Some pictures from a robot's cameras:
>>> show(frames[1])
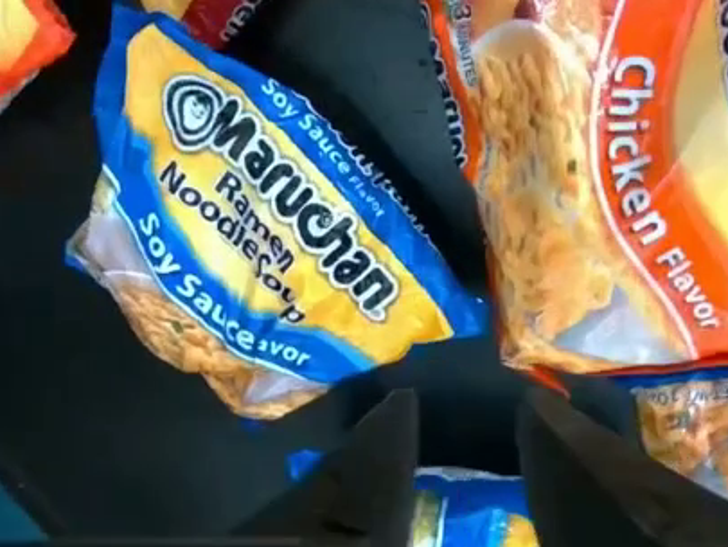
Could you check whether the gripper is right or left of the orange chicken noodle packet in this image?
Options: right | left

left

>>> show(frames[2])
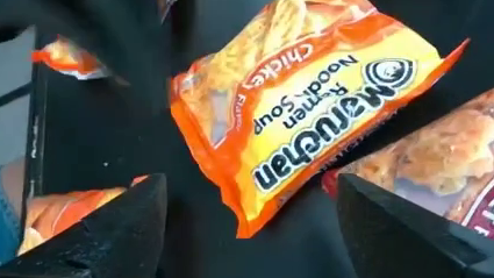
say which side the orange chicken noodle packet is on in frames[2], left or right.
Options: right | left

right

